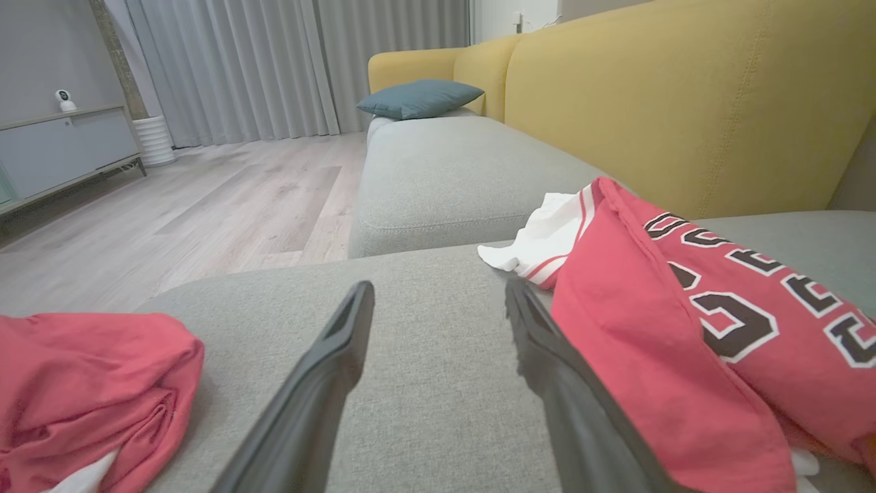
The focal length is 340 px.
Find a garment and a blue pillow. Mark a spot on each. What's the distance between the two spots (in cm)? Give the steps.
Garment: pixel (98, 368), depth: about 19.1 cm
Blue pillow: pixel (424, 98), depth: about 153.6 cm
Offset in the image plane: about 83.1 cm
Depth offset = 153.6 - 19.1 = 134.5 cm
Distance = sqrt(offset in the image plane^2 + depth offset^2) = sqrt(83.1^2 + 134.5^2) = 158.1 cm
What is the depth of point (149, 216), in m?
1.63
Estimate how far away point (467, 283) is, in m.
0.32
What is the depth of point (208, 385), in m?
0.23
